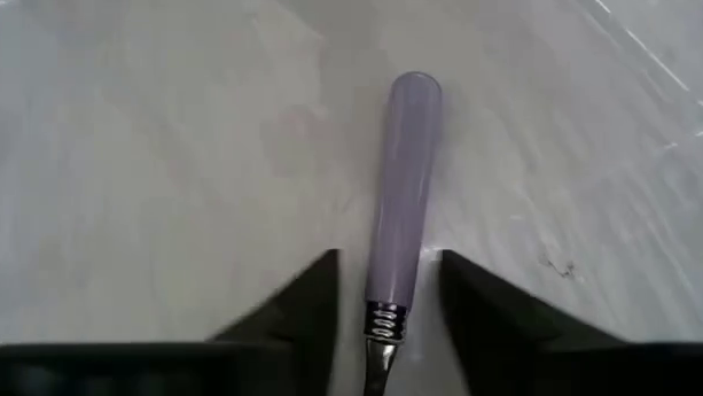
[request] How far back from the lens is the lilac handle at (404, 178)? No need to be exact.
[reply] about 10 centimetres
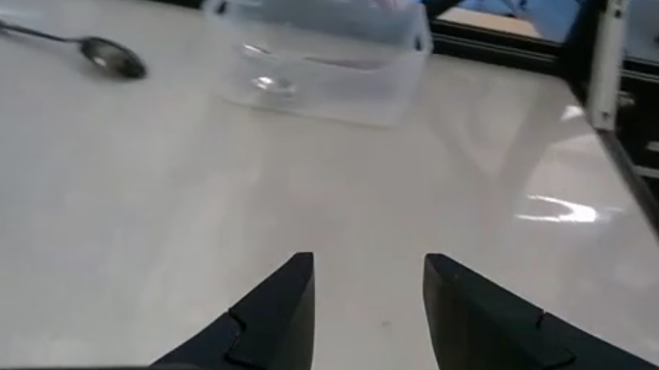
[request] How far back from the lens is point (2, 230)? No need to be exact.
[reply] about 31 centimetres
